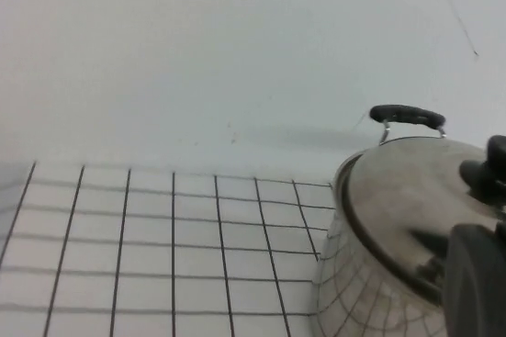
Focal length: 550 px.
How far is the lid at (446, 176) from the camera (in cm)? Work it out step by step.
Real size: about 13.4 cm
Endpoints: (360, 238), (504, 137)
Size in pixels = sqrt((504 - 360)^2 + (238 - 137)^2) = 176 px
Distance from the camera = focal length * real size / size in pixels = 550 * 13.4 / 176 = 41.9 cm
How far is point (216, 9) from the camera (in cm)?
55.5
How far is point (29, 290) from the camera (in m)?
0.440
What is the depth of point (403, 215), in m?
0.396
